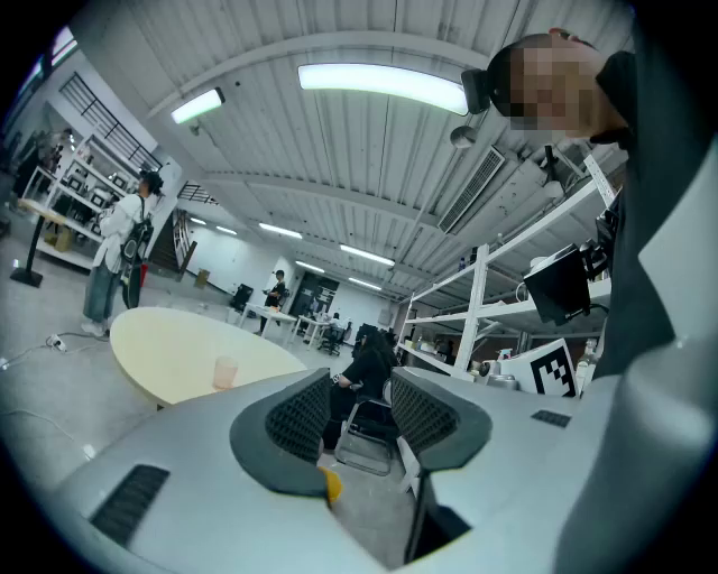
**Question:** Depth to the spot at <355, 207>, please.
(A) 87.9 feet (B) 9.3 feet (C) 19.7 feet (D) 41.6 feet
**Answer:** B

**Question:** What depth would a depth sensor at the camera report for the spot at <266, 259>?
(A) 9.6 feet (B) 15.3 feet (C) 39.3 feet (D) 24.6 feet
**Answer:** B

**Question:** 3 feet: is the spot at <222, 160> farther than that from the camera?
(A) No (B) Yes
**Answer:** B

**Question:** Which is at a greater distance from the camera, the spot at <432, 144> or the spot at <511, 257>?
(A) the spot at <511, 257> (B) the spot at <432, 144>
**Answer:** B

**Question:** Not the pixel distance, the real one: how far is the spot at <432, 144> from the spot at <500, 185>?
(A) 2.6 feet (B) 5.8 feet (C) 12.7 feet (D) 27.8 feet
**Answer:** A

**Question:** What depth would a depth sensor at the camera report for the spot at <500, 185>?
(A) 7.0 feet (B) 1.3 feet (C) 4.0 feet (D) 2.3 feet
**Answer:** C

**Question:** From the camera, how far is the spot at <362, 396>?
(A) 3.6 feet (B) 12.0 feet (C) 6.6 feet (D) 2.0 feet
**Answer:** A

